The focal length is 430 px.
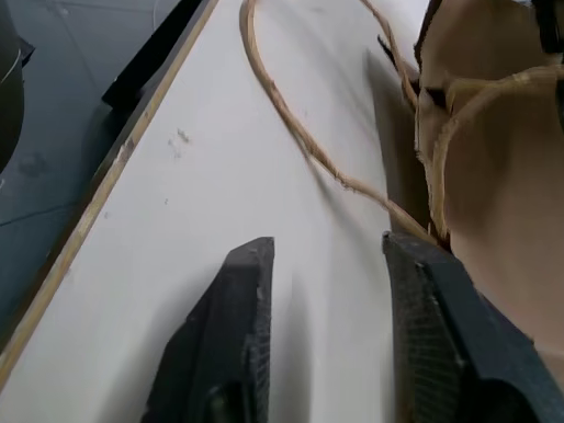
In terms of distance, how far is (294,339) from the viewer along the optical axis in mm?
116

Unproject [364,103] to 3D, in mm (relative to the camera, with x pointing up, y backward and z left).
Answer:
(53, -212, -41)

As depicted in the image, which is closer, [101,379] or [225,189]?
[101,379]

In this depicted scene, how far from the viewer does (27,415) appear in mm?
71

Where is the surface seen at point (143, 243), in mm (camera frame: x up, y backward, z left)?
(-7, -98, 31)

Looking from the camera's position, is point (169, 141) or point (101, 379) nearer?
point (101, 379)

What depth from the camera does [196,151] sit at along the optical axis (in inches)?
4.81

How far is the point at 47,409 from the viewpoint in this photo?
74mm

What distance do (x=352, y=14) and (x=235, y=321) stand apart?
231 mm

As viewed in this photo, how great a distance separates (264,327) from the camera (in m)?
0.074

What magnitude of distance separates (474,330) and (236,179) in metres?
0.083

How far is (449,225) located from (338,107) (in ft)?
0.227

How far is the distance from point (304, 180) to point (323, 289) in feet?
0.133

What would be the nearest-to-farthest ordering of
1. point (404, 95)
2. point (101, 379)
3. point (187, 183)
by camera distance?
point (101, 379), point (187, 183), point (404, 95)

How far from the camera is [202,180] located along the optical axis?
0.120 meters

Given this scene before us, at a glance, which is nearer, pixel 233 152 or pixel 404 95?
pixel 233 152

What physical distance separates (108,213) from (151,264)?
1.5 cm

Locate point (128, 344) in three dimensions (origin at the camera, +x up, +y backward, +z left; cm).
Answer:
(-2.7, -8.8, 3.1)

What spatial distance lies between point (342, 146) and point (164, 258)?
102 mm

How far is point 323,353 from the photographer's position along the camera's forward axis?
0.397 ft

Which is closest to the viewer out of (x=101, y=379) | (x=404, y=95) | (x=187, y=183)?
(x=101, y=379)

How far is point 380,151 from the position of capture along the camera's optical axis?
199mm

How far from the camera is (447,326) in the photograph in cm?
6.6
